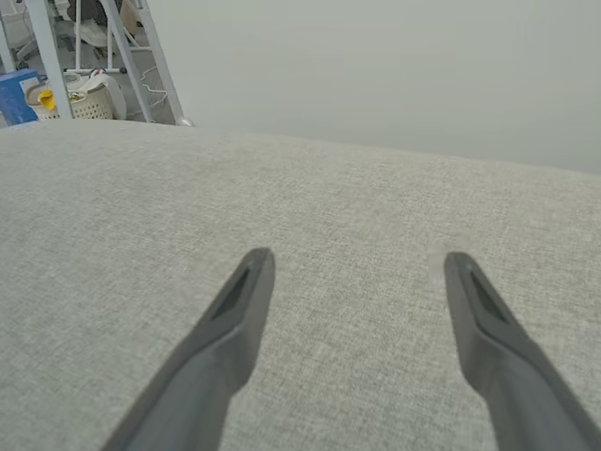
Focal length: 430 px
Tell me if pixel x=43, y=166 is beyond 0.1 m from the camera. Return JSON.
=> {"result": true}
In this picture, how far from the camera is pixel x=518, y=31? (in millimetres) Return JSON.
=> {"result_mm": 370}
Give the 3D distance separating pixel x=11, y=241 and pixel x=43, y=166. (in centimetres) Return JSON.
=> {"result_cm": 10.9}
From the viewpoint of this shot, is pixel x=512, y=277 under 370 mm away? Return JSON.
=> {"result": true}
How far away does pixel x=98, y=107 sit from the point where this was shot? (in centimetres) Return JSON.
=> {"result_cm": 131.4}
